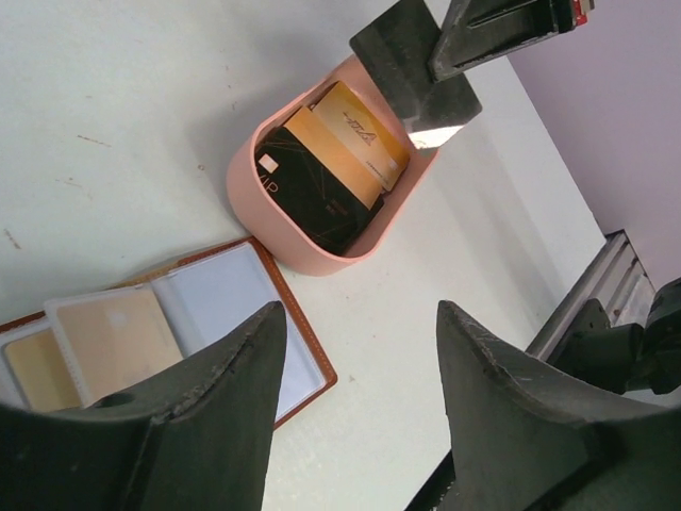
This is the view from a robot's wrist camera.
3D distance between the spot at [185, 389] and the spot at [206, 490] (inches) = 0.7
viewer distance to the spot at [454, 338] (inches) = 4.6
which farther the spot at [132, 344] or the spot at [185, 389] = spot at [132, 344]
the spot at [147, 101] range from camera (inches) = 10.8
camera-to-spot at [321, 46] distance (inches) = 15.4
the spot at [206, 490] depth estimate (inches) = 3.0
